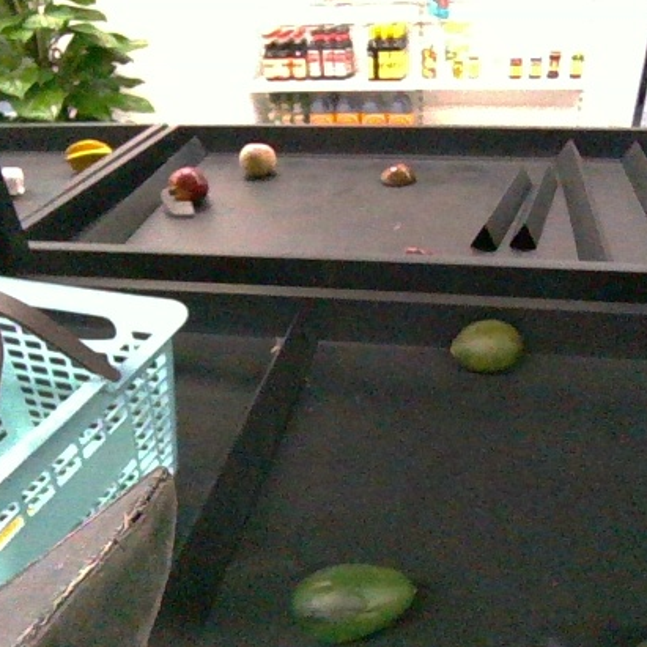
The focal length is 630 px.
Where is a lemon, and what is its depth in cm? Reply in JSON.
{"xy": [487, 345], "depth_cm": 79.6}
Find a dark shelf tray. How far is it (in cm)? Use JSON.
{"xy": [526, 488], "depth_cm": 65.0}
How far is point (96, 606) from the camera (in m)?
0.076
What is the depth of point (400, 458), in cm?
69.6
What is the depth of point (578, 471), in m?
0.670
